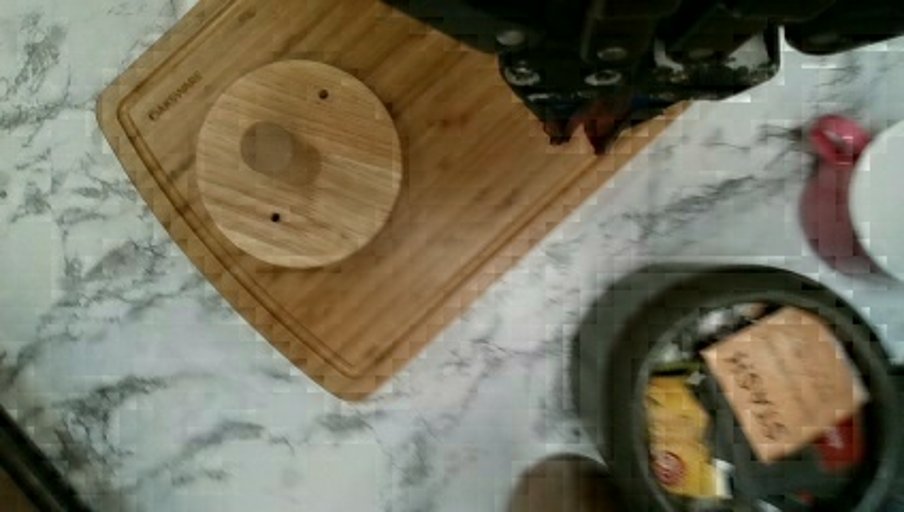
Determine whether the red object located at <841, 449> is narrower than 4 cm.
Yes
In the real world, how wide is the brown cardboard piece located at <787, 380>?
7.1 cm
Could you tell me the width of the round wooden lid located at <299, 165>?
14.1 cm
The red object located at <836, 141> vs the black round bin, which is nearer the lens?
The black round bin
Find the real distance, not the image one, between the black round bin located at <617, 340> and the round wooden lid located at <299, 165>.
21.7 cm
